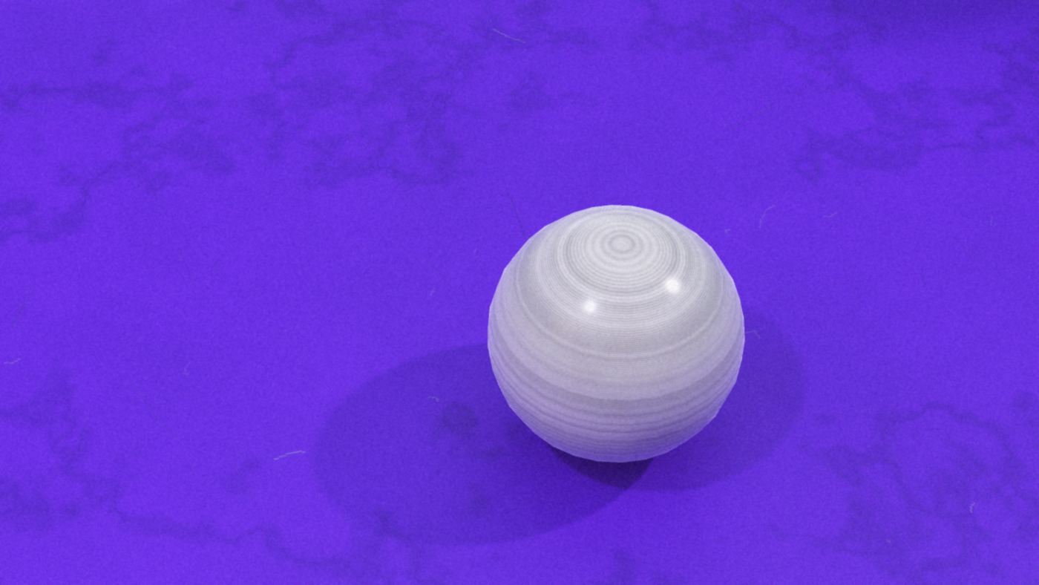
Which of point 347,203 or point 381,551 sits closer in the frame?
point 381,551

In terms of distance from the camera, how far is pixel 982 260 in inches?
19.59

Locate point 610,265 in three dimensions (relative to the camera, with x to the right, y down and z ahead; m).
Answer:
(0.022, -0.007, 0.404)

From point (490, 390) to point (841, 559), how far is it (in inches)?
4.19

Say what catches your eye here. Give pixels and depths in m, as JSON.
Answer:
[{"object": "ball", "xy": [616, 333], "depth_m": 0.399}]

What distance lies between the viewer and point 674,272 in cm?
40.5

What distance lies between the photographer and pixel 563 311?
0.40 meters

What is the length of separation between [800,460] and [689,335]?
6.5 centimetres

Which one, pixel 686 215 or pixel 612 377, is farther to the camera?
pixel 686 215

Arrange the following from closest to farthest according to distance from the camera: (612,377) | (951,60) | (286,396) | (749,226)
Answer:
(612,377) < (286,396) < (749,226) < (951,60)

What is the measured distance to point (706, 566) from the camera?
423mm

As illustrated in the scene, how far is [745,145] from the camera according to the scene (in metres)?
0.53

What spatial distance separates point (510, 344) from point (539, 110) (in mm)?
149

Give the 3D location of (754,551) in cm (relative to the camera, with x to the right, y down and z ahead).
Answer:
(6.0, 6.7, 42.6)

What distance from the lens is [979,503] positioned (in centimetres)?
43.7

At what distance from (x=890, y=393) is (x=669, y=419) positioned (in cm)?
8.5

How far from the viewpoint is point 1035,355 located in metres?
0.47

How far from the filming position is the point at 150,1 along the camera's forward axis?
581 millimetres
